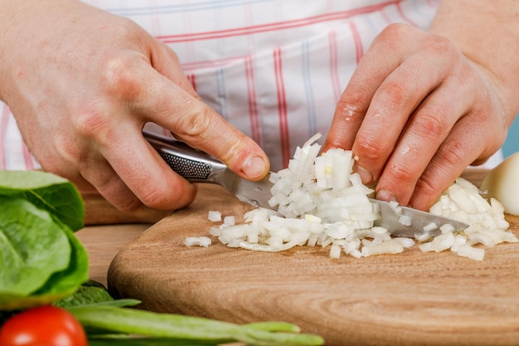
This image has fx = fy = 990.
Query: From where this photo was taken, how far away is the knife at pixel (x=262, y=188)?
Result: Maybe 61.3 cm.
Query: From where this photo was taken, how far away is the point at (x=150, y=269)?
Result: Maybe 52.8 cm.
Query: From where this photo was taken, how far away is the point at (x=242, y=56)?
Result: Maybe 71.2 cm.
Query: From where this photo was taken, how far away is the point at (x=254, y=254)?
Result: Maybe 55.2 cm.
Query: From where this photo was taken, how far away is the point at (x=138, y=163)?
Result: Maybe 59.5 cm.
